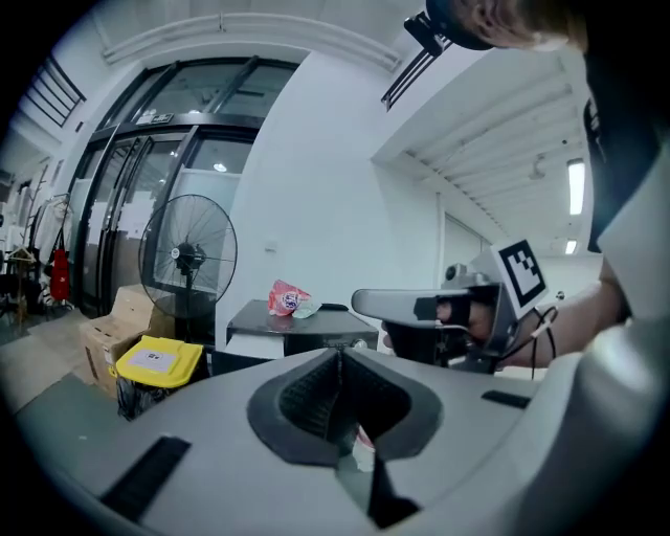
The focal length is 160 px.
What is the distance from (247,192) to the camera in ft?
3.764

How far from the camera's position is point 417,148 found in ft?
4.923

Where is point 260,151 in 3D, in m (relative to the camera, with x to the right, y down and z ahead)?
(-0.697, -1.074, 1.165)

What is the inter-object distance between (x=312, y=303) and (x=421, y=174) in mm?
2105

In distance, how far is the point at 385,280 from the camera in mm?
1596

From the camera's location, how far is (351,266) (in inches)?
57.61

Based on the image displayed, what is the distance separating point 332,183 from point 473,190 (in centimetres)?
232.4

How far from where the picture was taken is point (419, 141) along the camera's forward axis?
4.581 ft

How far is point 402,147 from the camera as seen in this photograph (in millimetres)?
1299

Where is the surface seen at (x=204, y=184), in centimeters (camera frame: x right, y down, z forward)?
(-144.6, -92.0, 131.2)

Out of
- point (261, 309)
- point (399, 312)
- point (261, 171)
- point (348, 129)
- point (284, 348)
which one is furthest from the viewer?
point (348, 129)

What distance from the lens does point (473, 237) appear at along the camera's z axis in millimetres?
2579

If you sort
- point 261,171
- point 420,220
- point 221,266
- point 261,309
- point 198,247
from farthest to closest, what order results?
point 420,220 → point 261,171 → point 221,266 → point 198,247 → point 261,309

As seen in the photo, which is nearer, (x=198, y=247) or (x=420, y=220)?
(x=198, y=247)

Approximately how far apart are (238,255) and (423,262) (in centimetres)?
197.1

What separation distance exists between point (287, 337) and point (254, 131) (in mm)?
2251

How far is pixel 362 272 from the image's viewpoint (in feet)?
4.933

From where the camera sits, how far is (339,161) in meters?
1.425

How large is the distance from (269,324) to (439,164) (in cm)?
251.5

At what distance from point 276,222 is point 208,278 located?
2.316 feet

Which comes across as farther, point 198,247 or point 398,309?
point 198,247

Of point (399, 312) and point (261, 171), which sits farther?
point (261, 171)

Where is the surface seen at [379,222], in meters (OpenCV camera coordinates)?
(0.448, -0.479, 1.575)
